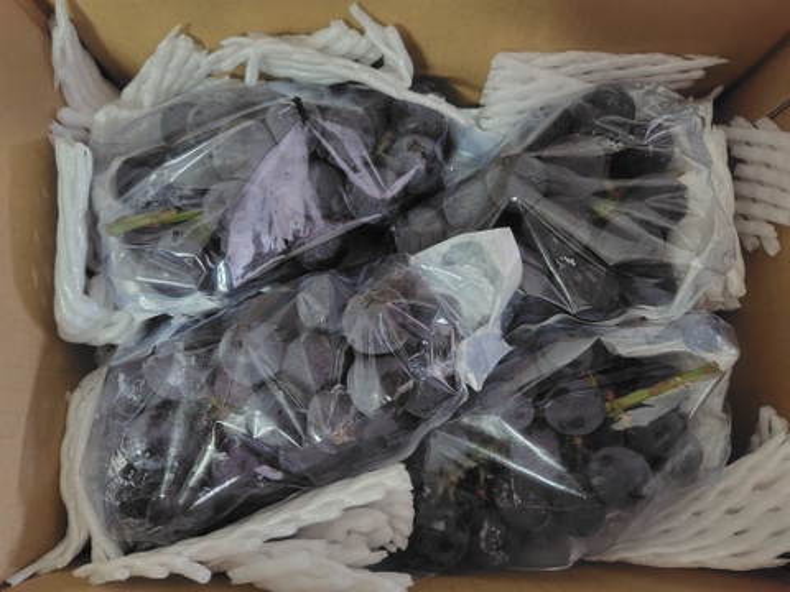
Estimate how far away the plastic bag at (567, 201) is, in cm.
29.6
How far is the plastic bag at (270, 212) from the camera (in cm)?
29.6
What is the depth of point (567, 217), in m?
0.26
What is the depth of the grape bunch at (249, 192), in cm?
29.6
